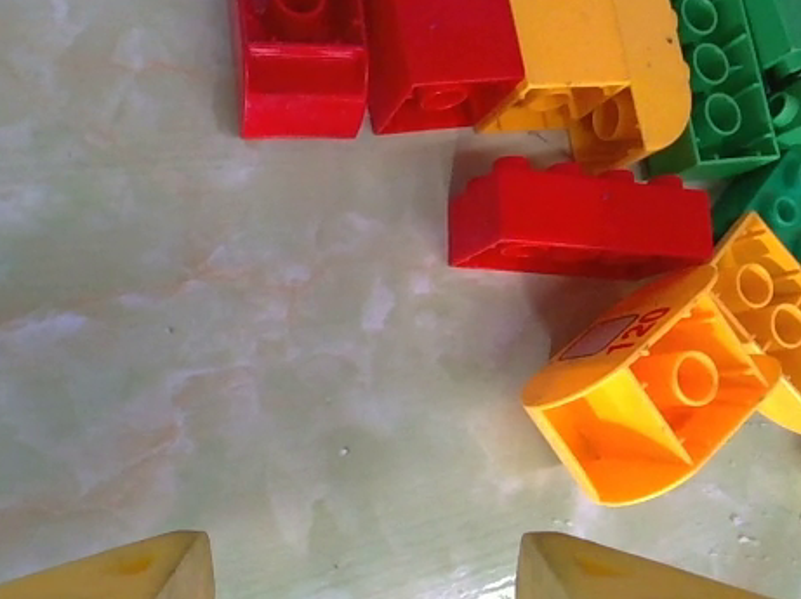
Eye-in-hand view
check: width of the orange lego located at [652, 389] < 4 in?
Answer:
yes
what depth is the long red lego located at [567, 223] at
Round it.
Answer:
7 in
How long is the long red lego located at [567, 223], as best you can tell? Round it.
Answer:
3 in
